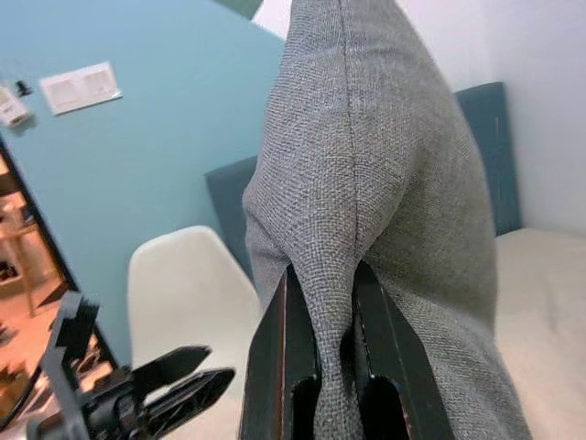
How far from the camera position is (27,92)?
89.5 centimetres

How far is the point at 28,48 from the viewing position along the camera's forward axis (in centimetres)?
87.9

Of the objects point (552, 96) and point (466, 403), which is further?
point (552, 96)

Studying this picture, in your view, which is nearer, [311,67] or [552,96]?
[311,67]

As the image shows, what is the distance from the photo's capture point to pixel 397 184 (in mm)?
100

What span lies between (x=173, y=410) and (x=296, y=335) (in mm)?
251

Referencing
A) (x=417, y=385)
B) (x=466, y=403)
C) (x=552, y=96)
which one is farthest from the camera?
(x=552, y=96)

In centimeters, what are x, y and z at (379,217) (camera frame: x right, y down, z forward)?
(2.2, 0.1, 9.3)

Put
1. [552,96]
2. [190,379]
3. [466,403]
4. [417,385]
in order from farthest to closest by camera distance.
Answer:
[552,96], [190,379], [466,403], [417,385]

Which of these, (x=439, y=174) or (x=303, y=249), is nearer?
(x=303, y=249)

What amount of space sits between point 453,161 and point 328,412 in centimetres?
9.4

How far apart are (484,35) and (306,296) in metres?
1.106

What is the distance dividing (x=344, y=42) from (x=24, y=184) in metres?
1.061

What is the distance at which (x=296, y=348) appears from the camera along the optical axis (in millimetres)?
68

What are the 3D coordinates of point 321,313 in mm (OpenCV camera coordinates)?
(6, 20, 75)

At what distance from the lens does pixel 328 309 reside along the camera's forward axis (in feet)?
0.248

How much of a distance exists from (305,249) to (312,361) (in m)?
0.025

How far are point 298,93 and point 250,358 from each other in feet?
0.266

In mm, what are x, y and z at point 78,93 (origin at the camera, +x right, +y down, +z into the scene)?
(-527, -295, 909)

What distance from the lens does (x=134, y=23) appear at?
895 millimetres

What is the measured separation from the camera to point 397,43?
0.128 m

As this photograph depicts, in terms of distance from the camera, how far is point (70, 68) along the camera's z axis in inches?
35.34

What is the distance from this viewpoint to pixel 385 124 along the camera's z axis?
104 mm
